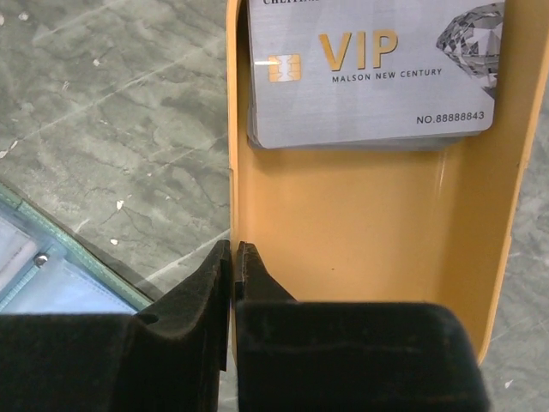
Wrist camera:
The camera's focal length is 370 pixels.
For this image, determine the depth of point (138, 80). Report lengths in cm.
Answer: 14.6 cm
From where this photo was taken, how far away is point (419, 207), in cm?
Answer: 17.3 cm
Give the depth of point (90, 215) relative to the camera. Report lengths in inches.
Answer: 6.2 in
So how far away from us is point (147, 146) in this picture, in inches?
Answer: 6.1 in
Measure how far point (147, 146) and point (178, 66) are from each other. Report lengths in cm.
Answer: 3.5 cm
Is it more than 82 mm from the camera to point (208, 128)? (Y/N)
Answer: Y
